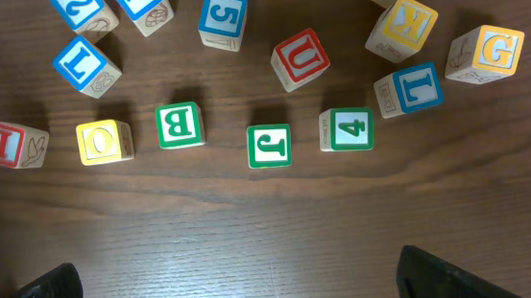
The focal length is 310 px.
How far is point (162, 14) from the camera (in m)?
0.233
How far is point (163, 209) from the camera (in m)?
0.255
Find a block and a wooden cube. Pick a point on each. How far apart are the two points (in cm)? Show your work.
Block: at (485, 51), depth ≈ 21.3 cm
Wooden cube: at (406, 22), depth ≈ 21.4 cm
Offset in the image plane ≈ 5.8 cm
Depth offset = 21.4 - 21.3 = 0.1 cm
Distance = sqrt(offset in the image plane^2 + depth offset^2) = sqrt(5.8^2 + 0.1^2) = 5.8 cm
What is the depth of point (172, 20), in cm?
24.8
